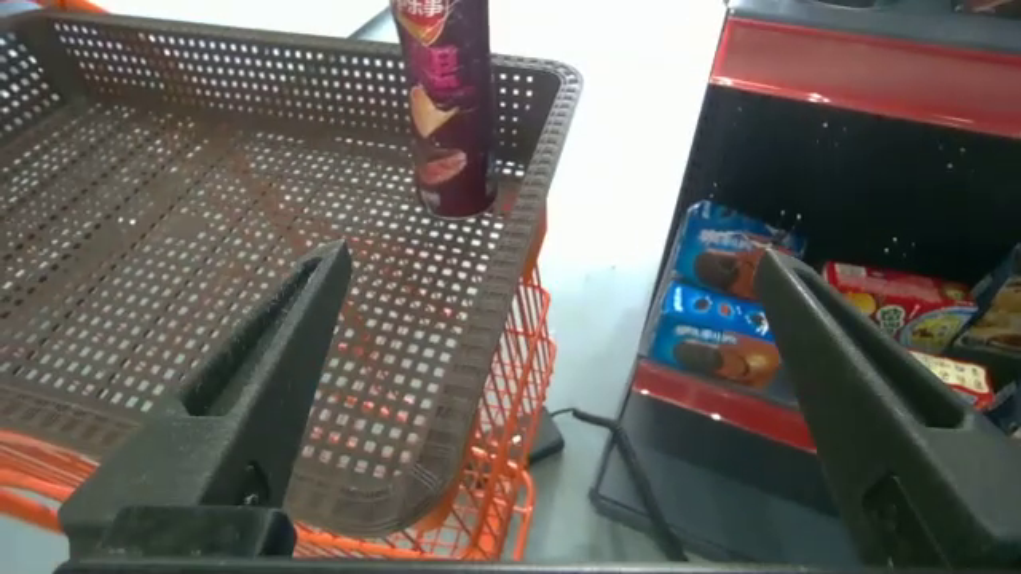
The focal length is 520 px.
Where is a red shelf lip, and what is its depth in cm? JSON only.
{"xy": [898, 78], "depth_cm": 30.1}
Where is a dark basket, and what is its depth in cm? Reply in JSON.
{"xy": [203, 141], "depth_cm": 46.9}
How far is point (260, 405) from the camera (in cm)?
8.5
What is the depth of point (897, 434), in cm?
8.1
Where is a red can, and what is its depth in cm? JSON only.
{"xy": [441, 24], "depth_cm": 28.8}
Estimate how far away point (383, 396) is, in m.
0.311
